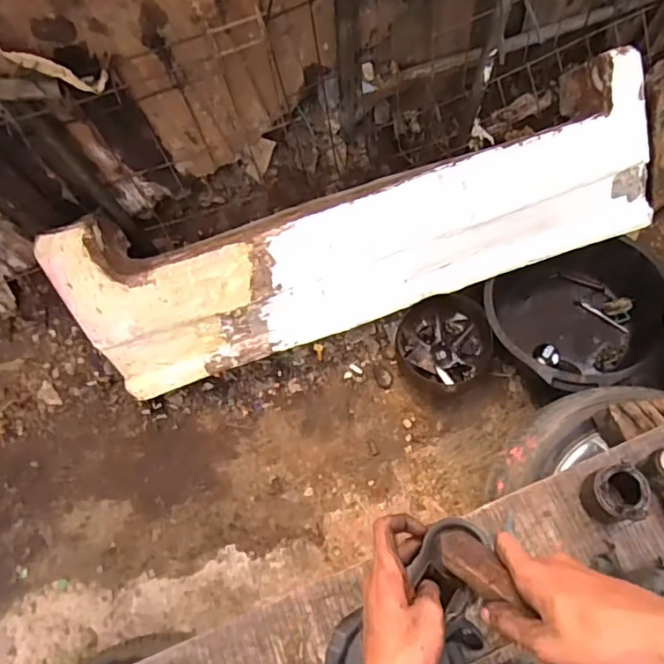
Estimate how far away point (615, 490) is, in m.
0.744
